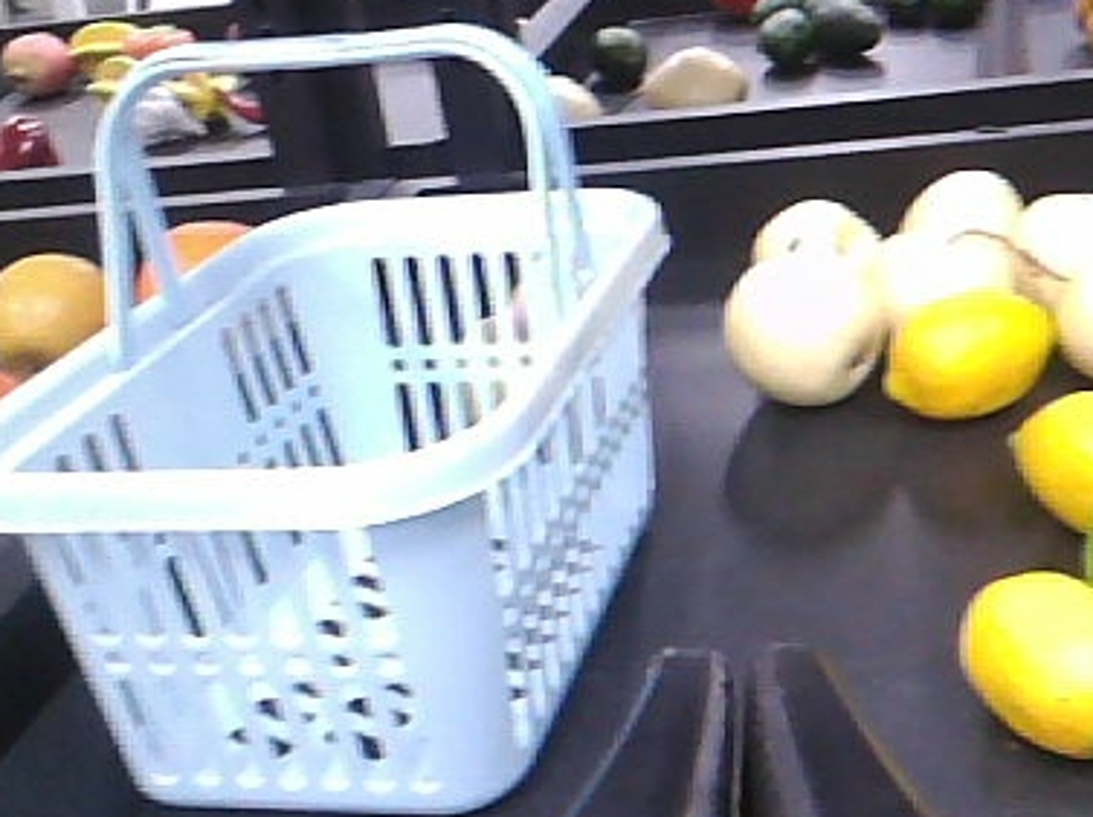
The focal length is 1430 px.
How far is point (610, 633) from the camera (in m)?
0.607
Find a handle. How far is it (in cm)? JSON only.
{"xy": [131, 212], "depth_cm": 56.2}
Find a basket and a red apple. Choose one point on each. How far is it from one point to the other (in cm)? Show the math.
Basket: at (331, 499), depth ≈ 42.1 cm
Red apple: at (33, 59), depth ≈ 174.1 cm
Offset across the image ≈ 84.2 cm
Depth offset = 174.1 - 42.1 = 132.0 cm
Total distance = √(offset across the image² + depth offset²) = √(84.2² + 132.0²) = 156.6 cm
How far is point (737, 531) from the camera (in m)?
0.668
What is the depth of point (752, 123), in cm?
106.3
